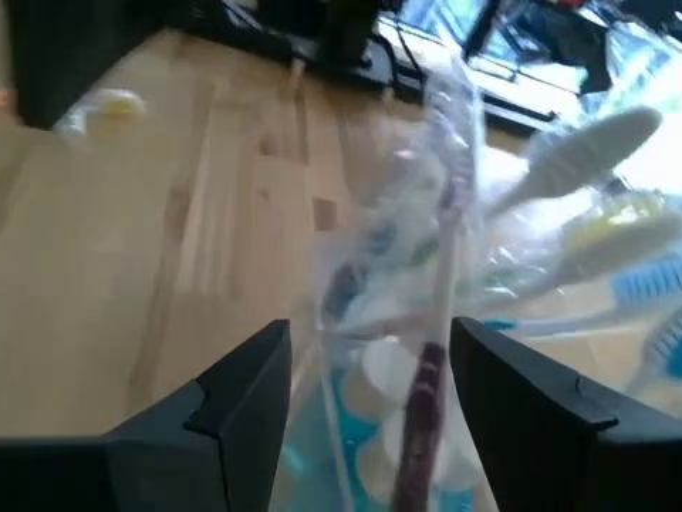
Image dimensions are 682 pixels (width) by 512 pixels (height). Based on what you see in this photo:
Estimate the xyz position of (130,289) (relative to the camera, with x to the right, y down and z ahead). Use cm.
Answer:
(-11.2, 1.8, 24.1)

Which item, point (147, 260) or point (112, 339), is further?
point (147, 260)

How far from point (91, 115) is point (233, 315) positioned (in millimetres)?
190

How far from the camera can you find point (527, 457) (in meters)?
0.07

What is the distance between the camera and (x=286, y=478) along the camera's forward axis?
204 millimetres

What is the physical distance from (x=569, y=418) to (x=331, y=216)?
28.8cm

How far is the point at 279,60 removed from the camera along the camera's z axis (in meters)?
0.48

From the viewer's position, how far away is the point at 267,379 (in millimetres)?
80

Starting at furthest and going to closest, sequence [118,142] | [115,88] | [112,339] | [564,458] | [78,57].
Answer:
[115,88] → [118,142] → [112,339] → [78,57] → [564,458]

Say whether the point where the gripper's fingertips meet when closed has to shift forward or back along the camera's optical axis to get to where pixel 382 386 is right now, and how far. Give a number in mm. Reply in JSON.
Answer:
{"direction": "forward", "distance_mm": 42}

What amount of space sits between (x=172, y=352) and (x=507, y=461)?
0.18m

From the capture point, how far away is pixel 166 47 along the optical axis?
16.68 inches

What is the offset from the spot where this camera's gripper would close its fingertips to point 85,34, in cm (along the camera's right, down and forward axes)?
(-8.8, -8.6, 3.0)

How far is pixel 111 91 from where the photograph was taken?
1.114 ft

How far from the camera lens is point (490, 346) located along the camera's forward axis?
8.8 centimetres

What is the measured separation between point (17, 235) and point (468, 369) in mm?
246

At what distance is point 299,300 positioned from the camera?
27.8cm

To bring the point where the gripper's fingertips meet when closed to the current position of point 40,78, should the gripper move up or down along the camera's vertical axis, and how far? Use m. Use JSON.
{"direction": "up", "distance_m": 0.069}

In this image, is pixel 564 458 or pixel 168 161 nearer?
pixel 564 458

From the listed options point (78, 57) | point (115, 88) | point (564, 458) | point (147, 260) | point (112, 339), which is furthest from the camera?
point (115, 88)

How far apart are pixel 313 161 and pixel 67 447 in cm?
36.1

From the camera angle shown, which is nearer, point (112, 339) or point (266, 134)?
point (112, 339)

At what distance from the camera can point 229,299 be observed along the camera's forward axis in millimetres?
260

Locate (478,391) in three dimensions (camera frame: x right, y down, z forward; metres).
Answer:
(0.027, 0.026, 0.090)

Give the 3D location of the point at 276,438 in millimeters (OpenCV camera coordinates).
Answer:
(-12, 35, 88)

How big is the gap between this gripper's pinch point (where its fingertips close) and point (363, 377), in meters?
0.05

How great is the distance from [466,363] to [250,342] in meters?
0.04
